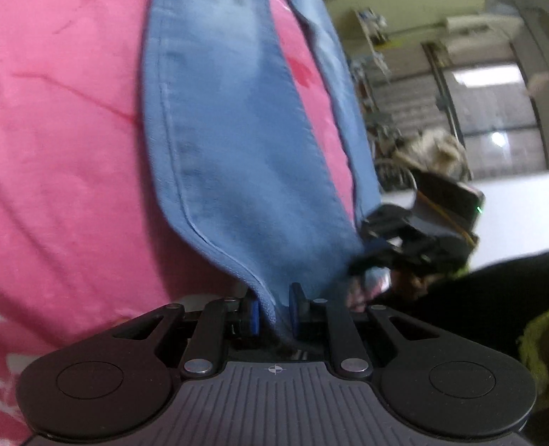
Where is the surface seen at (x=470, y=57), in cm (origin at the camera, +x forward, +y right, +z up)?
(194.1, 222.1, 189.1)

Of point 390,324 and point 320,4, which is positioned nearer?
point 390,324

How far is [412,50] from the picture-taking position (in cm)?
229.8

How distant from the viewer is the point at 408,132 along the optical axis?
2.643 metres

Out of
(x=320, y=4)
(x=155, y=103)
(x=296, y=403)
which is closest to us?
(x=296, y=403)

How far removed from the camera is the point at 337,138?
411 mm

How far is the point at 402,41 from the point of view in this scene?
1953 mm

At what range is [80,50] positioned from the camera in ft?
0.305

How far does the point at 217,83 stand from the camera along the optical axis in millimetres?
180

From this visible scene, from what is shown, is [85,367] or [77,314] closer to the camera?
[85,367]

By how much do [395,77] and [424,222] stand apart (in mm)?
3055

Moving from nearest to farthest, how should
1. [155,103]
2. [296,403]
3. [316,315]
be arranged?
[296,403], [316,315], [155,103]

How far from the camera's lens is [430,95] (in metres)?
2.381

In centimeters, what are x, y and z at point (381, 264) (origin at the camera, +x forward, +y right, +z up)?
(25.8, 11.1, -4.3)

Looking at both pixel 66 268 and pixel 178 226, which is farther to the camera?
pixel 178 226

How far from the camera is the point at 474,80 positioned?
206.6 centimetres

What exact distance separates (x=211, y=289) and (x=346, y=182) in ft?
1.064

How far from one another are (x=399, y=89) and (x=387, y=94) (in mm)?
163

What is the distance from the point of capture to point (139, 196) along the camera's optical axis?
0.128 meters

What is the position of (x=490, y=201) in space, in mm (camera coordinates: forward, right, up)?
(1021, 1101, 112)

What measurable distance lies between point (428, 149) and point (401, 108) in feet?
5.083

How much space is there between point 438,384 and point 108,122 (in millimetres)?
171

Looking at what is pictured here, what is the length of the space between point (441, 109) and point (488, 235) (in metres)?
2.003
